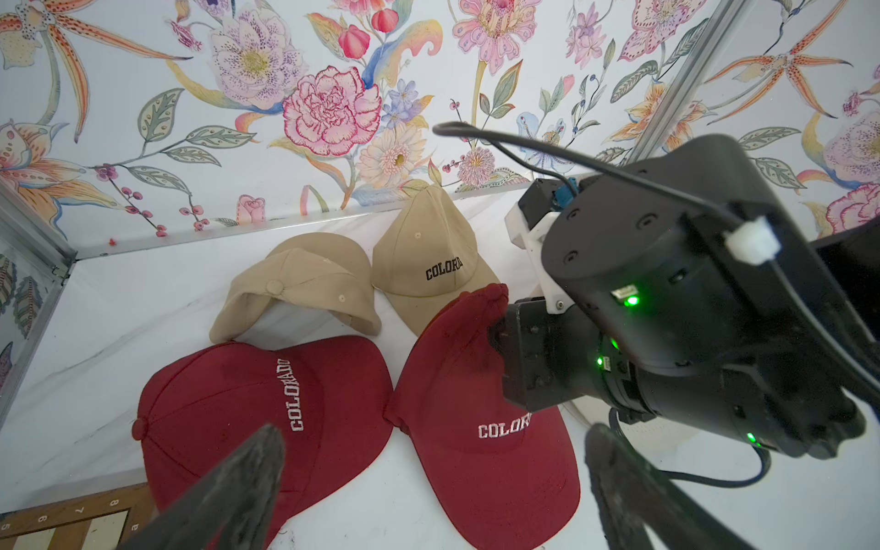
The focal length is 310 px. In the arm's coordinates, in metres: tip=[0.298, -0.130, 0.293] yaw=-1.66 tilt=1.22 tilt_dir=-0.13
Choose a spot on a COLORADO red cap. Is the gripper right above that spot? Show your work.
COLORADO red cap: pixel (496, 455)
Going straight down, the gripper lands at: (405, 532)
Error right in the image ≈ 0.081 m
Error up in the image ≈ 0.049 m
Image right, in the arm's axes = (cos(yaw), sin(yaw)) = (cos(-1.66), sin(-1.66)) = (-0.089, -0.996)
Image up, in the arm's axes = (-sin(yaw), cos(yaw)) = (0.996, -0.089)
Move = error right × image right + error up × image up = 0.081 × (-0.089, -0.996) + 0.049 × (0.996, -0.089) = (0.042, -0.085) m
Goal = tip + move = (0.298, -0.130) + (0.042, -0.085) = (0.340, -0.215) m
Distance to move = √(0.042² + (-0.085)²) = 0.095 m
Lined up (within 0.02 m)? 0.095 ≥ 0.02, so no
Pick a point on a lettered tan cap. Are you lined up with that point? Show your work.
Lettered tan cap: pixel (313, 272)
Going straight down, the gripper lands at: (405, 532)
Error right in the image ≈ -0.123 m
Error up in the image ≈ 0.212 m
Image right, in the arm's axes = (cos(yaw), sin(yaw)) = (cos(-1.66), sin(-1.66)) = (-0.089, -0.996)
Image up, in the arm's axes = (-sin(yaw), cos(yaw)) = (0.996, -0.089)
Move = error right × image right + error up × image up = -0.123 × (-0.089, -0.996) + 0.212 × (0.996, -0.089) = (0.222, 0.104) m
Goal = tip + move = (0.298, -0.130) + (0.222, 0.104) = (0.520, -0.026) m
Distance to move = √(0.222² + 0.104²) = 0.245 m
Lined up (within 0.02 m)? 0.245 ≥ 0.02, so no
